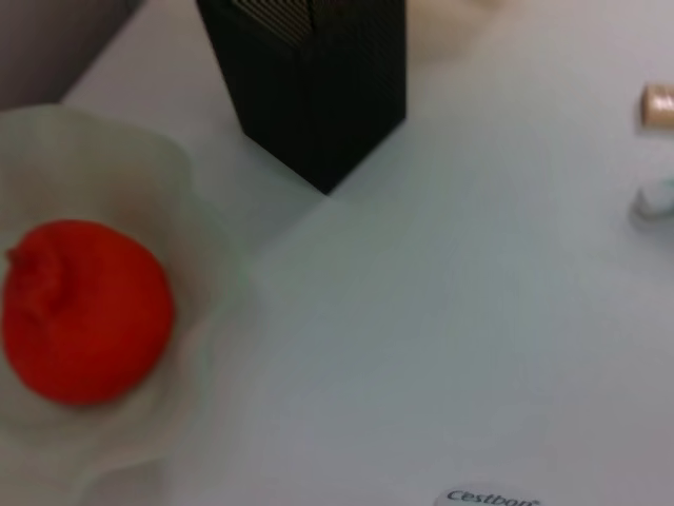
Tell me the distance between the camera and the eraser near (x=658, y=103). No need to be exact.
about 14 inches
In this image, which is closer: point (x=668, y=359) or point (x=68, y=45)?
point (x=668, y=359)
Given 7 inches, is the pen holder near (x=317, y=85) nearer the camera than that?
nope
